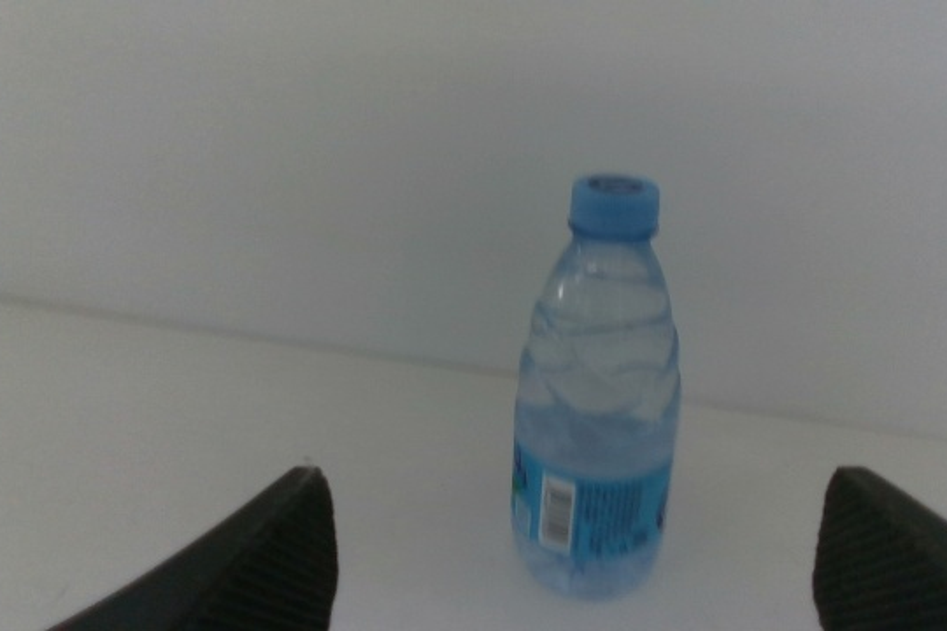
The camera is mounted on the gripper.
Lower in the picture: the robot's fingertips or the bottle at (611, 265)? The robot's fingertips are lower in the picture.
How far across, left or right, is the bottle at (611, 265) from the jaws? I'd say 2.0 centimeters to the right.
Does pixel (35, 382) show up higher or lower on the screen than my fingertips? In the image, pixel (35, 382) appears higher than the fingertips.
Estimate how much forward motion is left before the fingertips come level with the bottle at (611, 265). Roughly 16.7 centimeters ahead of the tips.
